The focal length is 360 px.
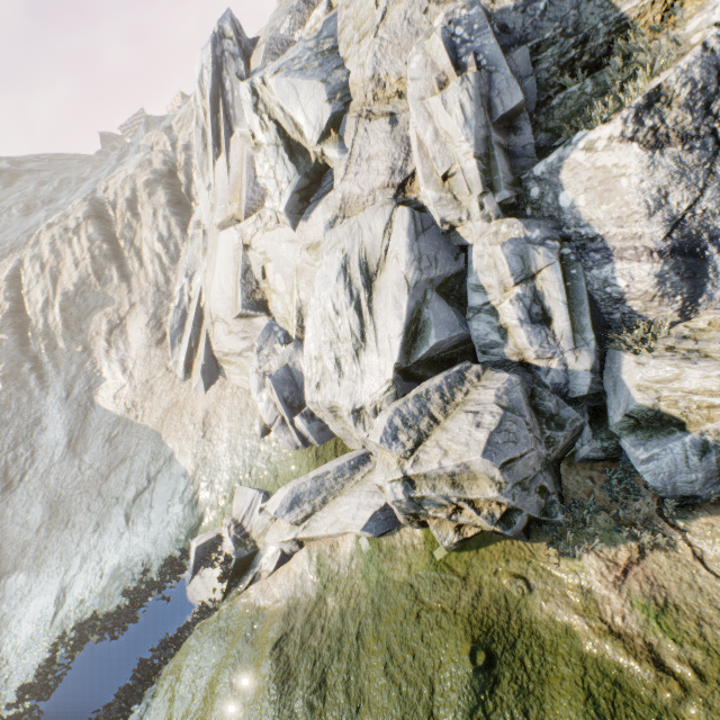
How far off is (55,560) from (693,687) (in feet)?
73.2

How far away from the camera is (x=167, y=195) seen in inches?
1118

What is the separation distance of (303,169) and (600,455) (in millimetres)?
11525

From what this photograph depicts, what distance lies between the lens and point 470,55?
6863mm

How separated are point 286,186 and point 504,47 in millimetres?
7294

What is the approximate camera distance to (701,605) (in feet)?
15.6

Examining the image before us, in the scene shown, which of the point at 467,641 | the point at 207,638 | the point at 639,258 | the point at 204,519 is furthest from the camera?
the point at 204,519

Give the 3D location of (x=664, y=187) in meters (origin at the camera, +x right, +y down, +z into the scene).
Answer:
(5.03, -2.85, 5.95)

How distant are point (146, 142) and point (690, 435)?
53.1 m

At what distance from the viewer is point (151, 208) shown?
92.1ft

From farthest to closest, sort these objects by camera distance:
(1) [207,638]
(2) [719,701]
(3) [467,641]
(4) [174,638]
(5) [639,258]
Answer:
(4) [174,638]
(1) [207,638]
(5) [639,258]
(3) [467,641]
(2) [719,701]

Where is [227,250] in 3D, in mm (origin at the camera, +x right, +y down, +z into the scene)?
(-6070, -5037, 16531)

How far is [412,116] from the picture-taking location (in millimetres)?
8070

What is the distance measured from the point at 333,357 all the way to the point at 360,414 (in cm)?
176

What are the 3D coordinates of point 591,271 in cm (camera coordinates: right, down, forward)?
(444, -170, 692)

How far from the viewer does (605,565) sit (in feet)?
18.7

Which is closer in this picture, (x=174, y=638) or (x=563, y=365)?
(x=563, y=365)

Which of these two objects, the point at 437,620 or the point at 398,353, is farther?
the point at 398,353

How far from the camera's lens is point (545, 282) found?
700 centimetres

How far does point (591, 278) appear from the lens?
6953 millimetres

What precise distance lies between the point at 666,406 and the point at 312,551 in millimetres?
8183

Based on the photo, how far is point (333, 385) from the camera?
9.88 m

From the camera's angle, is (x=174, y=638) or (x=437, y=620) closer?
(x=437, y=620)
